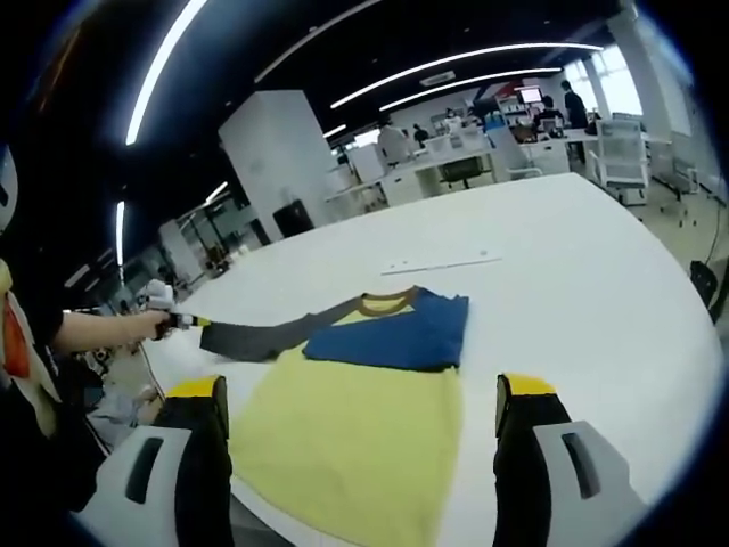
the blue sleeve located at 399,333 z-depth	39.5 centimeters.
camera range to the point at 436,283	48.1 centimeters.
distance from camera to the thin white strip located at 442,263	53.2 centimeters.
the yellow garment located at 353,439 distance from lens	25.5 centimeters.
